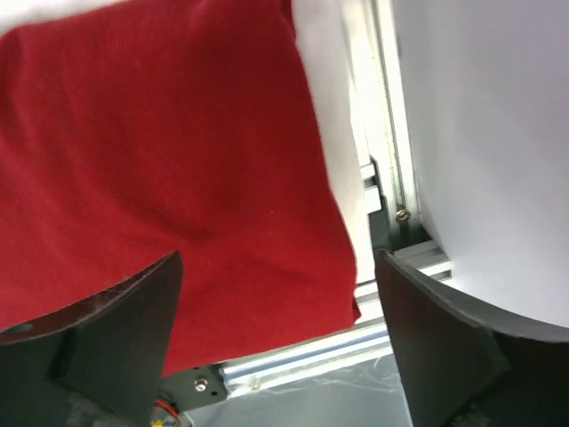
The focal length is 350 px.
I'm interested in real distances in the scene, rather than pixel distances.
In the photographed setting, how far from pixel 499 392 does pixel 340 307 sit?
170 mm

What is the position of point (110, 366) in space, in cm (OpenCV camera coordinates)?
(-4.4, 3.9, 8.8)

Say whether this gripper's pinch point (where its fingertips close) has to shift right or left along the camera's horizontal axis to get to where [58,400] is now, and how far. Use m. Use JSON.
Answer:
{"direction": "left", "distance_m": 0.043}

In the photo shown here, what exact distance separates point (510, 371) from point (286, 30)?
5.99 inches

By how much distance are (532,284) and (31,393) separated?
20.3cm

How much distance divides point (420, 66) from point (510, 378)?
7.53 inches

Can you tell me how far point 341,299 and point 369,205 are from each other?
0.069 m

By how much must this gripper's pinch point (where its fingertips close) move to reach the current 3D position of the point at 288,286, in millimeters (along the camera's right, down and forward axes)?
(6, 26, 76)

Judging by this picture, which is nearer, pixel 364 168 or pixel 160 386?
pixel 364 168

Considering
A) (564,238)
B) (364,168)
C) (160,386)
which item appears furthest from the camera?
(160,386)

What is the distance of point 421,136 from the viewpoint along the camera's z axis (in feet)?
0.787

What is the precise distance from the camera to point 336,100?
0.584 ft

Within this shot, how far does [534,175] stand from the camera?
143 mm

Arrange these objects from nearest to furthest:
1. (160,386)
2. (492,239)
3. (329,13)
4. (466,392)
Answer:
1. (466,392)
2. (329,13)
3. (492,239)
4. (160,386)

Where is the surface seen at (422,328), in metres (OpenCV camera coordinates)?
(0.041, 0.034, 0.102)

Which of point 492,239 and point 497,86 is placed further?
point 492,239

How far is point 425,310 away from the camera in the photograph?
100mm

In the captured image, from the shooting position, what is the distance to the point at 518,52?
0.128m

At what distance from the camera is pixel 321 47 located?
166 millimetres

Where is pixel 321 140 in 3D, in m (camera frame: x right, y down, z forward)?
(0.020, -0.039, 0.184)

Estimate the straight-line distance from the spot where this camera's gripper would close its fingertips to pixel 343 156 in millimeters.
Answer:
74

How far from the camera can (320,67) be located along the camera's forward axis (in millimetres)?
168

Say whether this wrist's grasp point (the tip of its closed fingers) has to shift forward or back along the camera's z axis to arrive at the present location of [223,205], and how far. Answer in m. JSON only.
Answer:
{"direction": "forward", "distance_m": 0.049}

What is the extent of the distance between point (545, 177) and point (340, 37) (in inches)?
4.44

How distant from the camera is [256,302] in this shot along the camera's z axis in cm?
22.6

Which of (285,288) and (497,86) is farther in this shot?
(285,288)

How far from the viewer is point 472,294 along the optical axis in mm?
250
